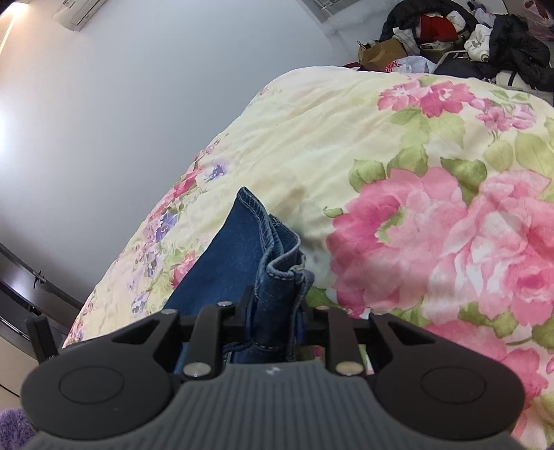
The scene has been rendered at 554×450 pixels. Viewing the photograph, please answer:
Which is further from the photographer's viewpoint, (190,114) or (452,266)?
(190,114)

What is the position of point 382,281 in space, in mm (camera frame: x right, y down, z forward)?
(79, 36, 177)

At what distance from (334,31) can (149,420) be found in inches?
88.65

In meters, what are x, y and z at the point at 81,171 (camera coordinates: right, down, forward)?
(-1.575, -0.496, 1.640)

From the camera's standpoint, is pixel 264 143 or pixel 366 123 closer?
pixel 366 123

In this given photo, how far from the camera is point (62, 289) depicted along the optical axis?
206.3 cm

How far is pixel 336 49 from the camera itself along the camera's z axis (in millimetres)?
1623

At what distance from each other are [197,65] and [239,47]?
325 mm

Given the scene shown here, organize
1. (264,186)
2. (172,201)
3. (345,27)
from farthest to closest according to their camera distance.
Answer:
(345,27), (172,201), (264,186)

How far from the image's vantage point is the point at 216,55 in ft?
4.840

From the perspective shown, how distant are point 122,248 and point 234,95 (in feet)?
5.425

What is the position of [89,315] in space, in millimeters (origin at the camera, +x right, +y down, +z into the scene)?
(-755, 341, 818)

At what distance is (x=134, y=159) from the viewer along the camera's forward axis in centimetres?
173.1

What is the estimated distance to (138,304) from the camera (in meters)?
0.474

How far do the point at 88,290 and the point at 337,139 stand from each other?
9.894 ft

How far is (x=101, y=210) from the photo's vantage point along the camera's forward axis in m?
1.871

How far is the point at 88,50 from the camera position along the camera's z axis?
45.54 inches

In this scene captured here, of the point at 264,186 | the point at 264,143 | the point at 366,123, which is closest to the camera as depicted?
the point at 366,123

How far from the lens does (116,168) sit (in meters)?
1.724

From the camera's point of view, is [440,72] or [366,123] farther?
[440,72]

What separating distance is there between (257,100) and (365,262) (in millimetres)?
649

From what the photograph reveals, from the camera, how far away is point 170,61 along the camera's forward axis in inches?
55.72

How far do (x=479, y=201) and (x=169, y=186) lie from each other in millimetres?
2048
